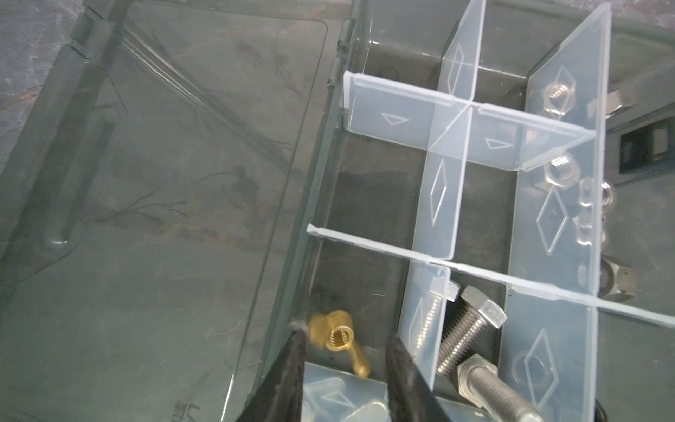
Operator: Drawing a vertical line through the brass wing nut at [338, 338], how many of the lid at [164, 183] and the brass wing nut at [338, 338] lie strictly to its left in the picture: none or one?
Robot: One.
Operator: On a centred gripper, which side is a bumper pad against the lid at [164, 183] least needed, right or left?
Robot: Right.
